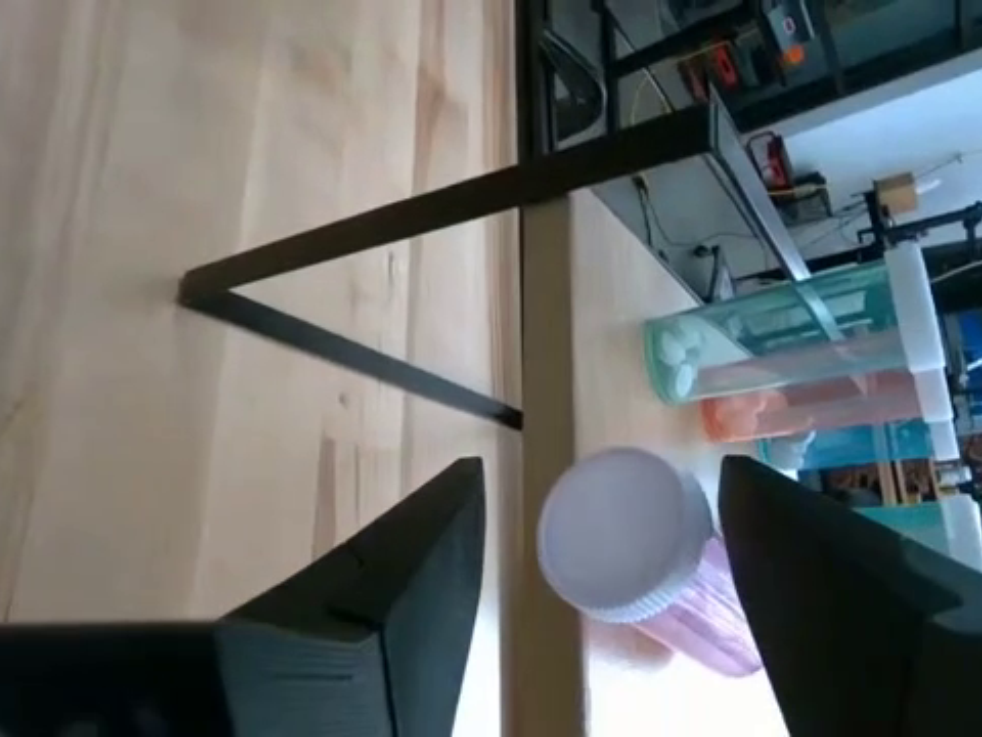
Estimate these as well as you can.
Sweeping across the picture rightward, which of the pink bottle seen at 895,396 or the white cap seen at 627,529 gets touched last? the pink bottle
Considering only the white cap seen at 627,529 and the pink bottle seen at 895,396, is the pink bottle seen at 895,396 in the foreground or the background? the background
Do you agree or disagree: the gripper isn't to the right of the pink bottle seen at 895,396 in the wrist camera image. agree
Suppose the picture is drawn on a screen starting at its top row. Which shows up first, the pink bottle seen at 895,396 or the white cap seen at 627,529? the pink bottle
